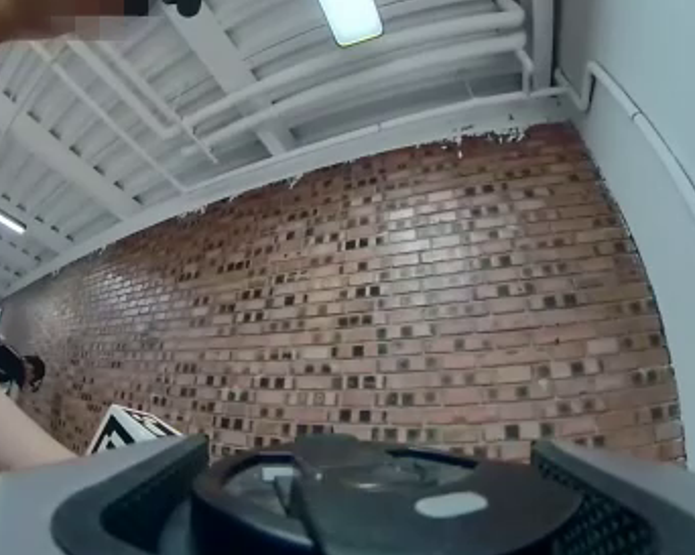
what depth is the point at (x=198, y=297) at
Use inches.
~63.9 in.
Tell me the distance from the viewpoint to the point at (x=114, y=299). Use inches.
~79.5 in.
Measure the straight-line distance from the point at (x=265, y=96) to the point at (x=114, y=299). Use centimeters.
~178.9 cm.
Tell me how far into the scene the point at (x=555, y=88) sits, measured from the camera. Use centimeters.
~116.0 cm.
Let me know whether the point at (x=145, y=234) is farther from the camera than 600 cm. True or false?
False.
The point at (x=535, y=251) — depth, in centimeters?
~103.0 cm.
